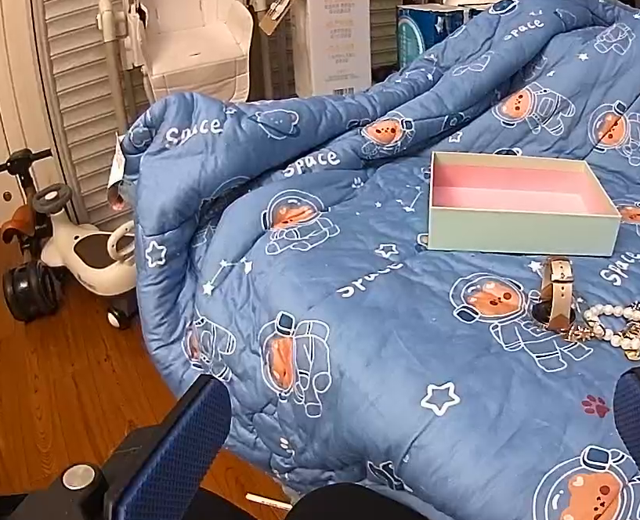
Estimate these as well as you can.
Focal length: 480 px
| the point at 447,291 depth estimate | 0.418 meters |
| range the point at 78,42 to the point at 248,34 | 0.578 meters |
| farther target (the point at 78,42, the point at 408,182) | the point at 78,42 |
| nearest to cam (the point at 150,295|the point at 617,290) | the point at 617,290 |
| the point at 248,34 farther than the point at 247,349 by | 0.910 meters |
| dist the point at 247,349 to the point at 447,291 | 0.196 meters |
